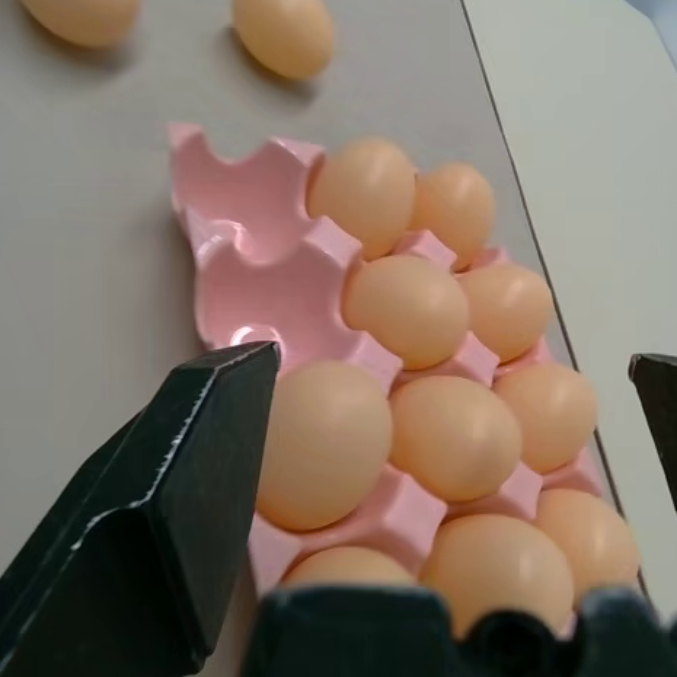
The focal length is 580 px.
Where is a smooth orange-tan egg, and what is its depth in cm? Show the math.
Position in the image: (457, 433)
Opposite edges: (455, 377), (455, 501)
Size in the image = 501 - 377 = 124 px
Physical size ~ 4.0 cm
Distance from the camera = focal length * physical size / size in the image = 580 * 4.0 / 124 = 18.7 cm
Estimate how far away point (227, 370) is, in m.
0.08
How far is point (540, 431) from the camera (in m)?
0.21
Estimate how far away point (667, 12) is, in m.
0.70
